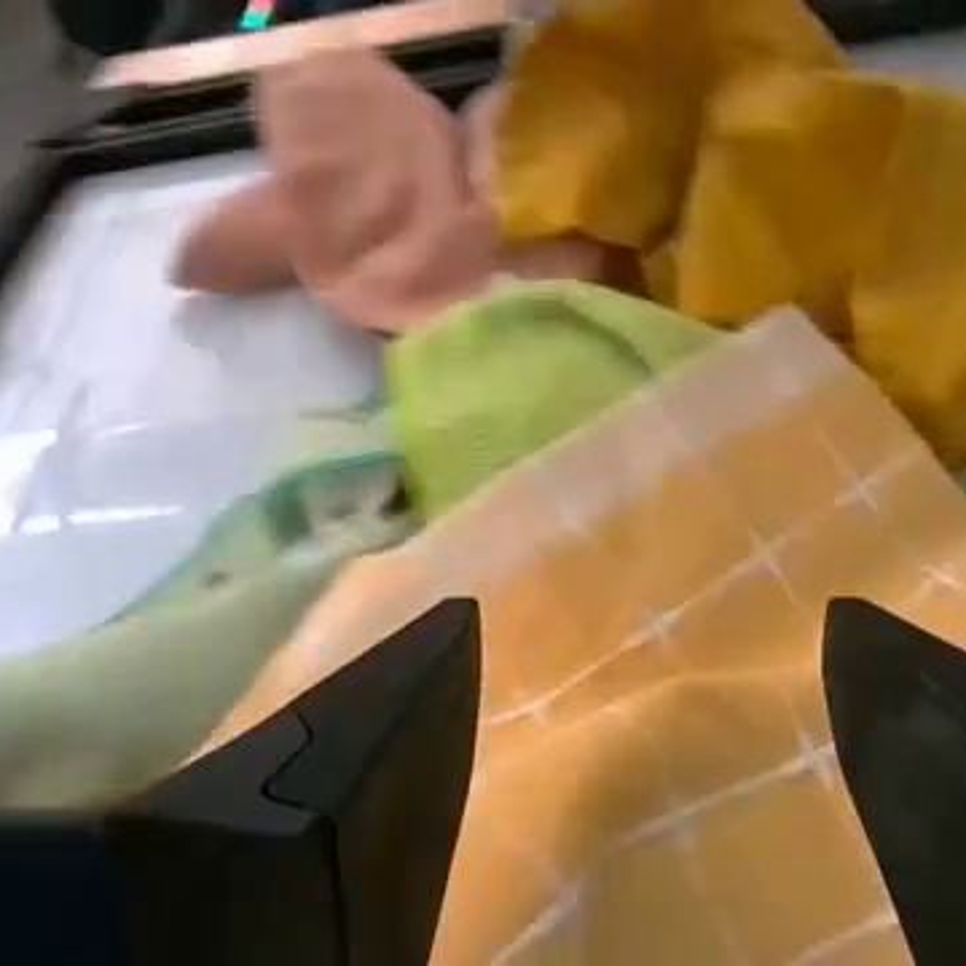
How far should the fingers shift up or down, in the wrist frame, to be in line with the lime green towel seen at (x=543, y=350) in cm? Use signs: + is down.
-0.5

Left or right: which way must the jaws travel to line up with the lime green towel seen at (x=543, y=350)?
left

how far ahead along the gripper direction is the lime green towel seen at (x=543, y=350)
Report lengths in cm.
16.5

